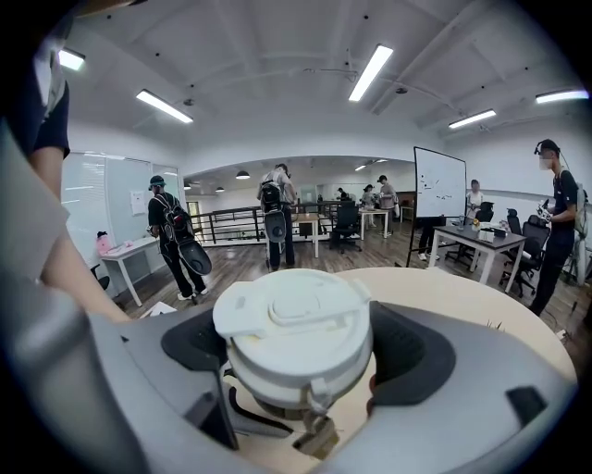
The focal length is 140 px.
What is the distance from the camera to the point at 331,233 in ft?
9.85

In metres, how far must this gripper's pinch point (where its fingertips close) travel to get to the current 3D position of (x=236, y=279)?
2.07

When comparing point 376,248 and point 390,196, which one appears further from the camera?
point 390,196

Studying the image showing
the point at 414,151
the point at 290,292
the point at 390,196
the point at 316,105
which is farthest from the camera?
the point at 390,196

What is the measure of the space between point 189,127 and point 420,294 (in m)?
4.73

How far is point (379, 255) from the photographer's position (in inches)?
93.08

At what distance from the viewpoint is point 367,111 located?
2.50 metres

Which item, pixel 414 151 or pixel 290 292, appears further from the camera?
pixel 414 151

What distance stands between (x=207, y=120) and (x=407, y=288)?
4.37 meters

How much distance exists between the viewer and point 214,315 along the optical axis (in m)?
0.06

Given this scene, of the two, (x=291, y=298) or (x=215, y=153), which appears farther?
(x=215, y=153)

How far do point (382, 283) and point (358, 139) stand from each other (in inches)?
134.62

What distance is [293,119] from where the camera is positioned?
254.6 centimetres

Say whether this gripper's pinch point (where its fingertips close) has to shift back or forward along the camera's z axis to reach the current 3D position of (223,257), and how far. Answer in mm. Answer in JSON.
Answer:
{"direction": "forward", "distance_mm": 2506}

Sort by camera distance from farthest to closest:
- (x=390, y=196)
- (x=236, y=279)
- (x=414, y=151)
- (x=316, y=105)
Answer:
1. (x=390, y=196)
2. (x=316, y=105)
3. (x=236, y=279)
4. (x=414, y=151)

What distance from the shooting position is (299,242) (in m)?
3.31

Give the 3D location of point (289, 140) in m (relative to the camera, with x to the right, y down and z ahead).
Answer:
(-0.223, -2.054, 2.690)

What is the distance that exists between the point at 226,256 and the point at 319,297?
3.03 m

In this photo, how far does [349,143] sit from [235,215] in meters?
3.38

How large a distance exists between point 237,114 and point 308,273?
388.4 cm

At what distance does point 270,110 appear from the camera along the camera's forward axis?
2.45 meters

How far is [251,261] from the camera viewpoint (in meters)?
2.44

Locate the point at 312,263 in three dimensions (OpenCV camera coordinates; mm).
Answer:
(198, 474, 2281)

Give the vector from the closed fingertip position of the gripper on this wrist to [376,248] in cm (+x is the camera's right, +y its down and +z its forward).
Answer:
(159.6, 23.2, 257.1)

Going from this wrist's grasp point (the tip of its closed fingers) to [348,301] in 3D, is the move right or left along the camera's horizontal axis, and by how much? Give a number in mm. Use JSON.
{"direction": "right", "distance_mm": 33}

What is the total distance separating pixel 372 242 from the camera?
3.00 m

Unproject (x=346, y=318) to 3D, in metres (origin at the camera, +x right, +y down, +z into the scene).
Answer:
(0.023, 0.042, 0.062)
